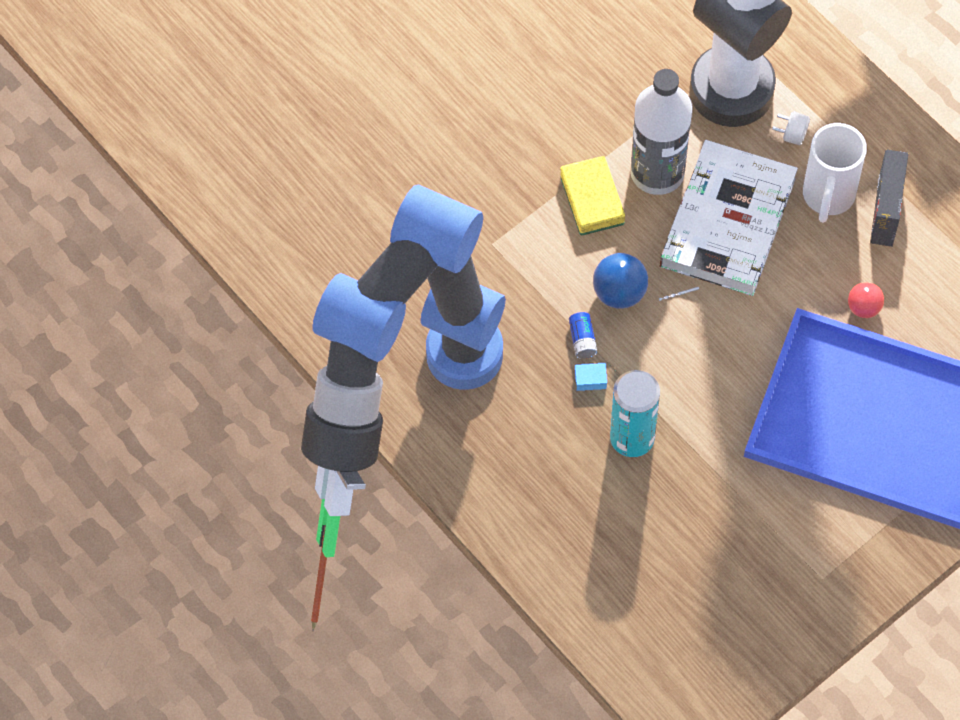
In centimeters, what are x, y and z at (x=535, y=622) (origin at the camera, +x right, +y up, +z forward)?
(6.3, -30.0, 314.5)

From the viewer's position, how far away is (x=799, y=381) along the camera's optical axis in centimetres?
327.1

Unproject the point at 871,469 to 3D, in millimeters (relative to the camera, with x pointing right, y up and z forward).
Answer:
(458, -128, 3220)

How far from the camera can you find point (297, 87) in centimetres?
346.1

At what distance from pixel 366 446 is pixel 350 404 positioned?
0.054m

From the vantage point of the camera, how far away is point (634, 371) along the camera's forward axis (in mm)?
3135

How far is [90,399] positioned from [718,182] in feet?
4.340

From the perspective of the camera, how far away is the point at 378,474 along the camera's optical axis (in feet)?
13.886

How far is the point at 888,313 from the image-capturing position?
3.312 m

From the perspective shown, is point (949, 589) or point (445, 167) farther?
point (949, 589)

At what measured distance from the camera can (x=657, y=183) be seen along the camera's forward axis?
11.032 feet

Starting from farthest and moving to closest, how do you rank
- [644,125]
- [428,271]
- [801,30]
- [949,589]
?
[949,589], [801,30], [644,125], [428,271]

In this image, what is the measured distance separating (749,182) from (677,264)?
141mm

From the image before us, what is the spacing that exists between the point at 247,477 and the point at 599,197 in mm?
1078

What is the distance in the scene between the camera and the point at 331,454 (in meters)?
2.945

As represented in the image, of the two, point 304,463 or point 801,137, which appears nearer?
point 801,137

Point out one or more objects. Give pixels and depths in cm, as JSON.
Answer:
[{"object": "sponge", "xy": [592, 196], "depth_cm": 335.9}, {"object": "can", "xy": [634, 413], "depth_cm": 311.9}]

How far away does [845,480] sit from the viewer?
10.492 ft
